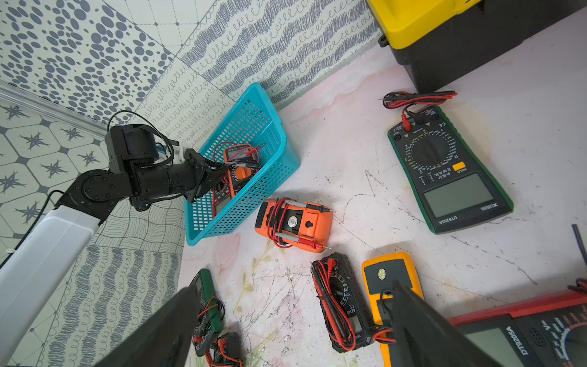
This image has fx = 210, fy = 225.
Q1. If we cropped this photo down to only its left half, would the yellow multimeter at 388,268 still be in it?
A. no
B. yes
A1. A

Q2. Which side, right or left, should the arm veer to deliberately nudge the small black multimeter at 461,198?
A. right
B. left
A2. A

